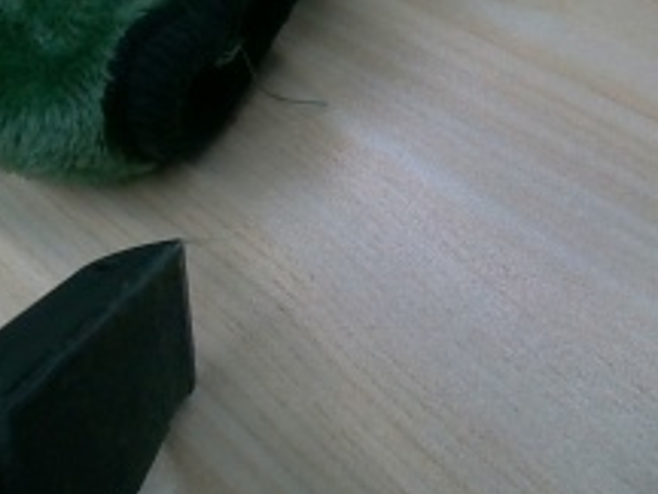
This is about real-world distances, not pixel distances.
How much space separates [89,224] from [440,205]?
0.060 m

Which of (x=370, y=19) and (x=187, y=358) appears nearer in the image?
(x=187, y=358)

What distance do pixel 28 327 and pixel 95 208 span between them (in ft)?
0.193

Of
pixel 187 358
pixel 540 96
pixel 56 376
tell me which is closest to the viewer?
pixel 56 376

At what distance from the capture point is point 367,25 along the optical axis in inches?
5.17

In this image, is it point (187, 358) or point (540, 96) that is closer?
point (187, 358)

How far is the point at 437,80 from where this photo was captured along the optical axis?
12.3 cm

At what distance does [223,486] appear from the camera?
0.098 metres

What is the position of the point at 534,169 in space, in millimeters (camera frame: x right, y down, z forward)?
(36, -14, 112)

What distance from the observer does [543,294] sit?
0.102m

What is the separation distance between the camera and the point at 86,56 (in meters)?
0.103

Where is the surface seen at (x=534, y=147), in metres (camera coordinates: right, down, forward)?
(0.037, -0.018, 0.114)

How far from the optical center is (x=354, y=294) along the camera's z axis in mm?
107

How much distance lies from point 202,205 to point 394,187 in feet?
0.109

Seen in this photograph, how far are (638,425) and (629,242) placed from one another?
0.030 metres

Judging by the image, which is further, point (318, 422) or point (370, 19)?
point (370, 19)

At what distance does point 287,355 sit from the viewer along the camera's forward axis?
0.345 feet

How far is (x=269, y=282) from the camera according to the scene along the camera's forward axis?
0.363 ft

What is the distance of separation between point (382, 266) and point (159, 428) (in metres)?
0.043

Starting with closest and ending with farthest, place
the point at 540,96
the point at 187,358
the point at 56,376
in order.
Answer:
the point at 56,376
the point at 187,358
the point at 540,96

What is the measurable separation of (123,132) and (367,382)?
5.2cm

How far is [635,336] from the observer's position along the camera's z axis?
0.319 feet

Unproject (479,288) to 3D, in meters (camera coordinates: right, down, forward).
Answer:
(0.024, 0.007, 0.105)
